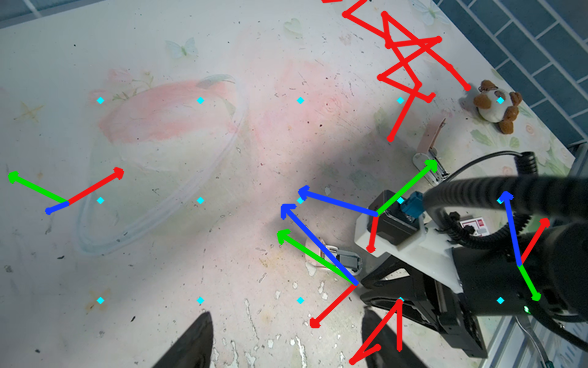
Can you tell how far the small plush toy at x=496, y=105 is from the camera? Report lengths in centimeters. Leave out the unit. 38.9
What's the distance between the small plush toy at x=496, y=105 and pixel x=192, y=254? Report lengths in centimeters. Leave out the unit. 57.2
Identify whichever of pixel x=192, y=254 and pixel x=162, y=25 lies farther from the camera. pixel x=162, y=25
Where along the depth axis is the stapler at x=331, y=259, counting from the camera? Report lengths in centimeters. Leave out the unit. 24.5
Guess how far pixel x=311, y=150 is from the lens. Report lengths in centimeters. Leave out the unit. 31.0
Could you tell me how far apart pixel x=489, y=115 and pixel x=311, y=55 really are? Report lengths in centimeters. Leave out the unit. 36.2
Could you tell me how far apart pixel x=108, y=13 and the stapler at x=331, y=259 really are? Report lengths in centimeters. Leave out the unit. 44.1
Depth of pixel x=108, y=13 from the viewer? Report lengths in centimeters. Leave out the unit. 29.4
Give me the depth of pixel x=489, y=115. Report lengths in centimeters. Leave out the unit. 40.1
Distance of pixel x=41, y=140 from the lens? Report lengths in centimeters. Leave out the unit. 23.4
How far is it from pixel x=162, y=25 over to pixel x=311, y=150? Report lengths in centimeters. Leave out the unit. 28.3
